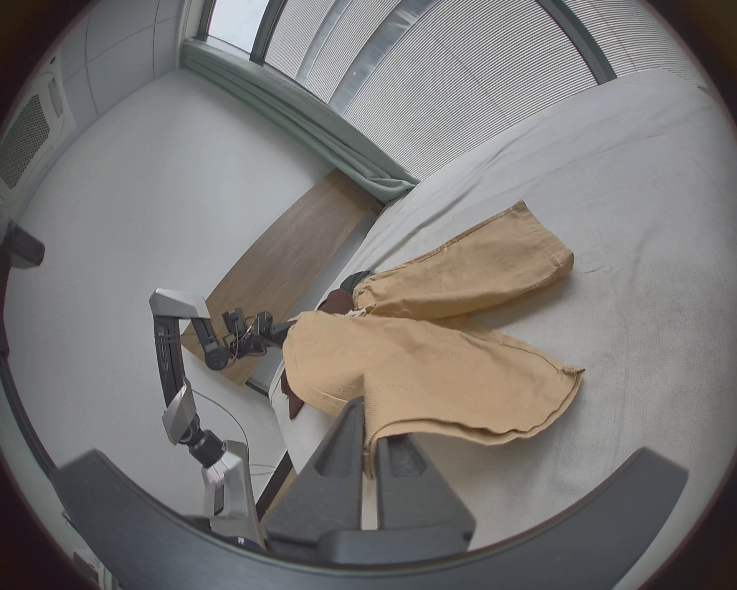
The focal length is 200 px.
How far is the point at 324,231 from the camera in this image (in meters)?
1.19

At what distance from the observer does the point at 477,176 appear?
559 millimetres

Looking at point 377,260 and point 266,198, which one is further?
point 266,198

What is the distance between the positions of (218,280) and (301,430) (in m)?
0.86

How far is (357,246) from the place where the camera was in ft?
4.27

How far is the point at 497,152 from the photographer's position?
1.815 ft

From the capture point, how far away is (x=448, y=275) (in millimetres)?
349

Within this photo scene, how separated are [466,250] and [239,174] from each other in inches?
52.63

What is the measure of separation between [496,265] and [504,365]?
0.17 m

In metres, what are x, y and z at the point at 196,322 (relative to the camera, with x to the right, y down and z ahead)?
(-0.422, 0.065, 0.394)

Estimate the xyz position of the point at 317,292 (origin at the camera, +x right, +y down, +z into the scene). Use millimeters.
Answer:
(-287, -23, 1130)

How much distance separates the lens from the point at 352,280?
0.70 m

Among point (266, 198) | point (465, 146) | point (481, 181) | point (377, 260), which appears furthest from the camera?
point (266, 198)

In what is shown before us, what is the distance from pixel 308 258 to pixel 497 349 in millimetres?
1073

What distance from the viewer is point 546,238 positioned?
0.22 m

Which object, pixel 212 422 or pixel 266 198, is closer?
pixel 212 422

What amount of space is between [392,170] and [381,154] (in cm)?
12.6

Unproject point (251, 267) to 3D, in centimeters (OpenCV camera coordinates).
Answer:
(-61.1, -14.8, 95.1)

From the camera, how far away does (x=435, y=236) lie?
52.3cm

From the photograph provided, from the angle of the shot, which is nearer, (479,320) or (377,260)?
(479,320)

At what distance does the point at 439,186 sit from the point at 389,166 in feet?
1.64

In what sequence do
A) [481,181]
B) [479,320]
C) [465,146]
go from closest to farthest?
[479,320] < [481,181] < [465,146]

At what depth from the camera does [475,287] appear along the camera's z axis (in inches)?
10.79
